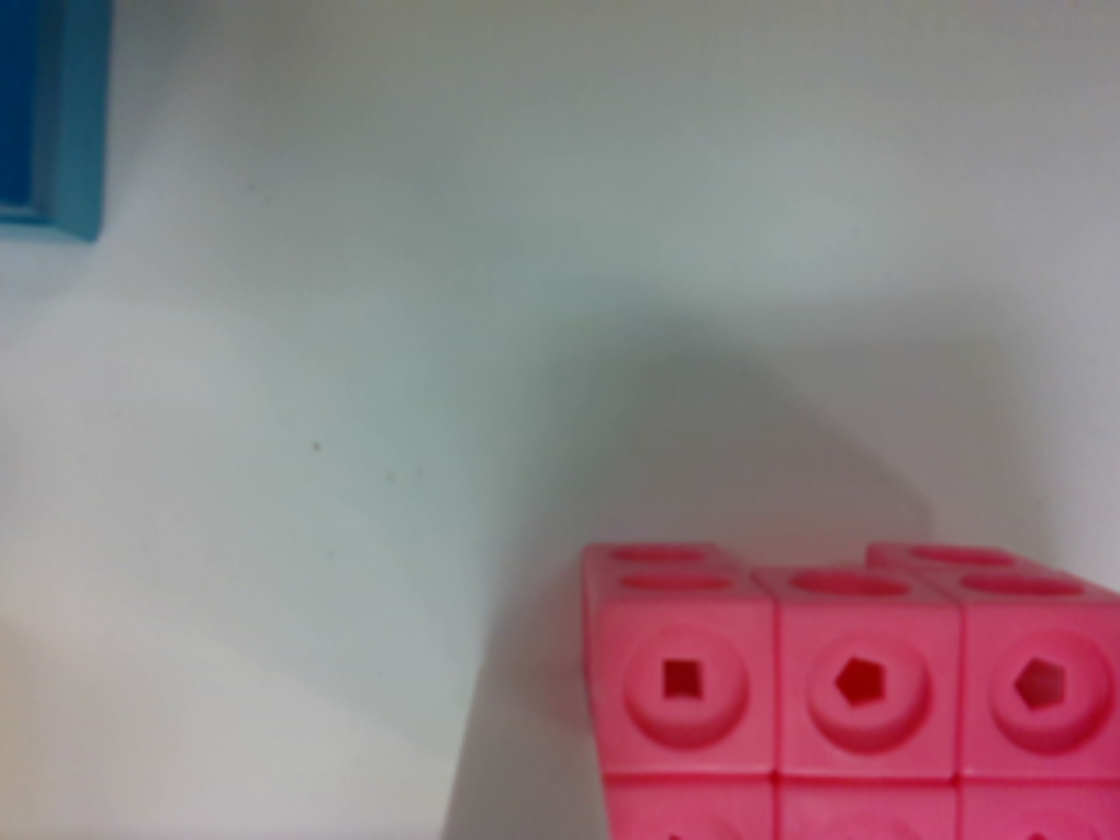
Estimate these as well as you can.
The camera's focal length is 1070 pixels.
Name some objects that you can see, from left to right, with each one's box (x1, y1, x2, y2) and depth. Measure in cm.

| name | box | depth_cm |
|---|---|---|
| blue plastic tray | [0, 0, 112, 238] | 12.0 |
| pink linking cube block | [584, 546, 774, 777] | 11.5 |
| pink linking cube block | [606, 777, 774, 840] | 11.5 |
| pink linking cube block | [756, 567, 959, 780] | 11.7 |
| pink linking cube block | [864, 542, 1046, 570] | 14.7 |
| pink linking cube block | [924, 570, 1120, 780] | 12.0 |

